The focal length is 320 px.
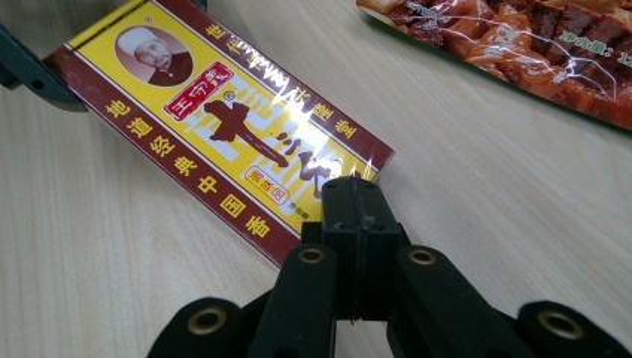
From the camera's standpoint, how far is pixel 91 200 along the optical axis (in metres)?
0.149

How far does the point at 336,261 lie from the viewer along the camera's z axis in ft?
0.222

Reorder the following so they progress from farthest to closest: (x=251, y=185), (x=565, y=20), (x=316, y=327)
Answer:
(x=565, y=20) > (x=251, y=185) > (x=316, y=327)

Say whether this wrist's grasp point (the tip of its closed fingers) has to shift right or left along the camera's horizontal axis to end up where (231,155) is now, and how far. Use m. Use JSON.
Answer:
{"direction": "left", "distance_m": 0.038}

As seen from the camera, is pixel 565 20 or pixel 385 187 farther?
pixel 565 20

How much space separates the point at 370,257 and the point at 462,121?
0.342 ft

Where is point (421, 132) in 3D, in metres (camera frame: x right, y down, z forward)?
(0.049, -0.022, 0.149)

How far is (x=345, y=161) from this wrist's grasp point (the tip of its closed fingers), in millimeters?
15

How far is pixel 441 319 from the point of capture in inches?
2.03

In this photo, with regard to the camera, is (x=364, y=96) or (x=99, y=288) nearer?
(x=99, y=288)

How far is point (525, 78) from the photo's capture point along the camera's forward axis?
0.151 meters

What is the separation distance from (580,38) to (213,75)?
6.67 inches

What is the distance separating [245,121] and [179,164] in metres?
0.027

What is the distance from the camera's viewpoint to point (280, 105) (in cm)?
12.0

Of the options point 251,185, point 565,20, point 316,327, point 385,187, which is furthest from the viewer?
point 565,20

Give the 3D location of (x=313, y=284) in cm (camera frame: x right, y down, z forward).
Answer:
(0.0, 2.0, 6.1)

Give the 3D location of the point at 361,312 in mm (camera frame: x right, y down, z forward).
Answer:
(11, 32, 78)

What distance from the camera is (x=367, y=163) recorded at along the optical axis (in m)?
0.113

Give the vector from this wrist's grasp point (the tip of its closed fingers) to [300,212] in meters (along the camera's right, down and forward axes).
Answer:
(-0.013, 0.002, -0.014)

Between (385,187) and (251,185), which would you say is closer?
(251,185)

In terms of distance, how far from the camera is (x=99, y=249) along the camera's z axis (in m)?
0.137

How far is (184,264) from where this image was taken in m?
0.131

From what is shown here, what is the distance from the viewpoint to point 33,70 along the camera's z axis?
109 mm

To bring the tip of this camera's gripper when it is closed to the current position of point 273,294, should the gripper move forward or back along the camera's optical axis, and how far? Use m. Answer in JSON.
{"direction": "back", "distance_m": 0.053}

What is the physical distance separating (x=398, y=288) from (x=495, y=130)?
112mm

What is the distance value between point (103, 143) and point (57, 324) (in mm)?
84

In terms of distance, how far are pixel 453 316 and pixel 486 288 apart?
7.8 centimetres
